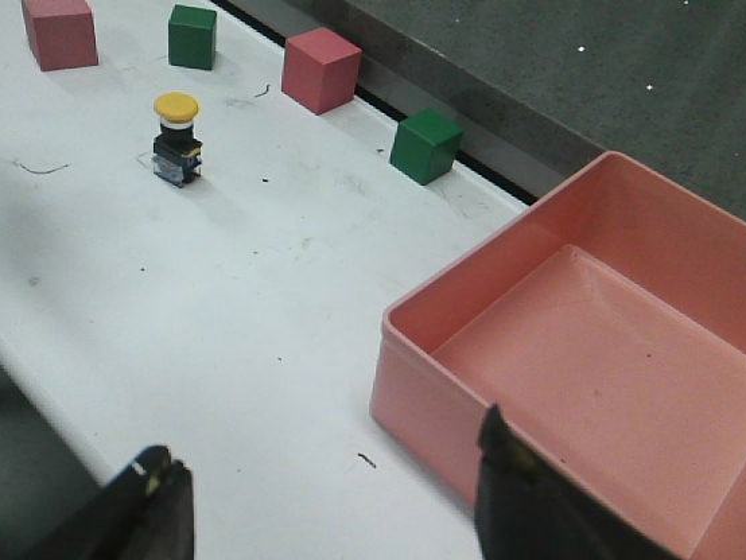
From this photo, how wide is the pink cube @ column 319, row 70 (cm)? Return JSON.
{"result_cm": 8.1}
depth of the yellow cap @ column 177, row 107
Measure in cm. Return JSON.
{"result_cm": 56.9}
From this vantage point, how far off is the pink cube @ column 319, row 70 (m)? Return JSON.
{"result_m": 0.694}
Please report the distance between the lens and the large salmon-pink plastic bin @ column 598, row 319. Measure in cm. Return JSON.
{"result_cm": 57.1}
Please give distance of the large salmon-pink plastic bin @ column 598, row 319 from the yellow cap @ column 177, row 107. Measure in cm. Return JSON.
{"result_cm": 40.4}
